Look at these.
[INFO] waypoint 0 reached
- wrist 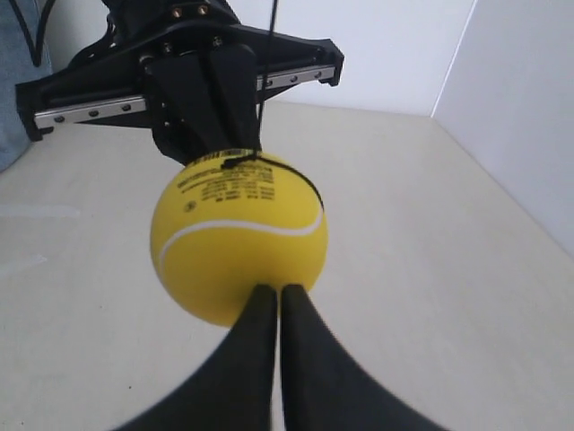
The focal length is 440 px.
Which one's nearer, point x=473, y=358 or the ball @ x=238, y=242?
the ball @ x=238, y=242
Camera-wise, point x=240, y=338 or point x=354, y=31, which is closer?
point x=240, y=338
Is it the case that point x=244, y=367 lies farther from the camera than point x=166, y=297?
no
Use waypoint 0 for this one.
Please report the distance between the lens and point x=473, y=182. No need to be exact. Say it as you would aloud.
seventy-one centimetres
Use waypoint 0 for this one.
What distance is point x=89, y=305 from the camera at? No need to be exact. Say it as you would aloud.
thirty-eight centimetres
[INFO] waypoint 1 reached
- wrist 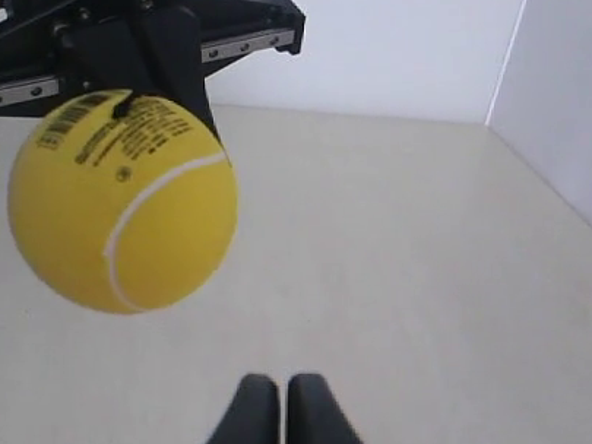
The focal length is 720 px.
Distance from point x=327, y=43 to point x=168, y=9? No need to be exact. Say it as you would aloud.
sixty-six centimetres
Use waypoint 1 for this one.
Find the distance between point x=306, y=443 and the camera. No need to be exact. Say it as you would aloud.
nine centimetres
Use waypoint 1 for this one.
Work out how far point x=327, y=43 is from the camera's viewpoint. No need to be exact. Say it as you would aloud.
ninety centimetres
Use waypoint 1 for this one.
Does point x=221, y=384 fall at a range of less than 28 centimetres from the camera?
no
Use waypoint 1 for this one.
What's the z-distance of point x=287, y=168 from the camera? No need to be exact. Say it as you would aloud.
seventy-seven centimetres
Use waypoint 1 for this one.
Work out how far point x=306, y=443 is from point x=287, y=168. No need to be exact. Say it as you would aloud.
sixty-eight centimetres
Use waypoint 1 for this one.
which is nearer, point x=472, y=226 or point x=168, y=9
point x=168, y=9
